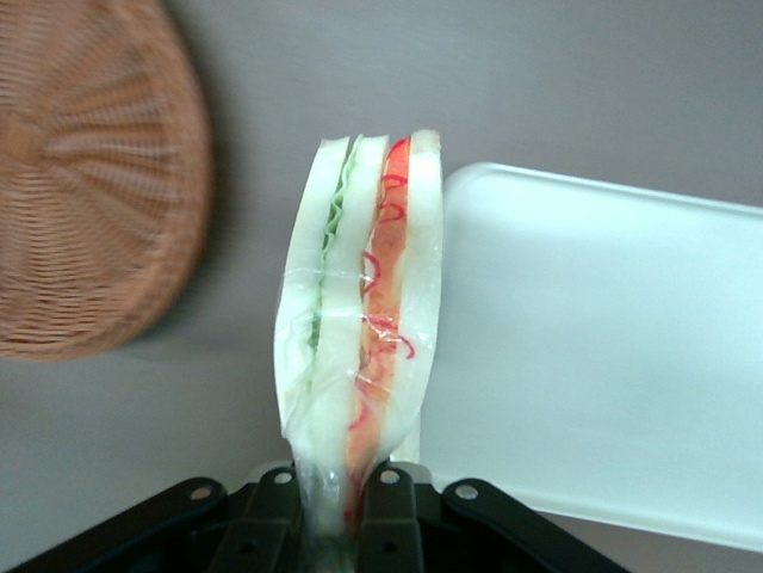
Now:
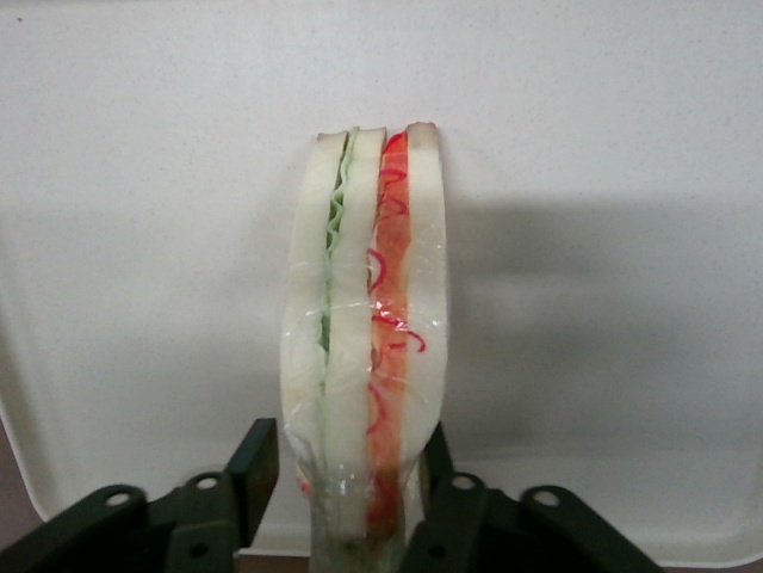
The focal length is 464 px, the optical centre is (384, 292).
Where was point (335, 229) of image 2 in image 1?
moved
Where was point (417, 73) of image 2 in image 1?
[727, 259]
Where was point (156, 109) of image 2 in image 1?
[575, 245]
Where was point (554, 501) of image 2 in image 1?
on the gripper
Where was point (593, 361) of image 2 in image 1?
out of view
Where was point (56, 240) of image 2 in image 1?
[478, 300]
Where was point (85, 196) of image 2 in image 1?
[508, 280]
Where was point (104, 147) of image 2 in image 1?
[534, 257]
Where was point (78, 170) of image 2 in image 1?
[512, 265]
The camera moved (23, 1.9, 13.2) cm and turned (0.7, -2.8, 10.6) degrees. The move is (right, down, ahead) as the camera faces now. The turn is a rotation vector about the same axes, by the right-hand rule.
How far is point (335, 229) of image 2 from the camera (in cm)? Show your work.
In image 1: it moved, so can't triangulate
Depth ≈ 15.7 cm
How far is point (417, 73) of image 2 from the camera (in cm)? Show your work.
In image 1: (727, 259)
Lens distortion: small
Corrected for the turn = (727, 259) rotated by (-0.7, 2.8, -10.6) degrees = (751, 197)
Parallax in x = 751 - 417 = 334 px
Pixels from centre = 751 - 384 = 367 px
Depth = (focal length × move right - pixels from centre × move ahead) / parallax = (464 × 23 - 367 × 13.2) / 334 = (10672 - 4844.4) / 334 = 5827.6 / 334 = 17.4 cm
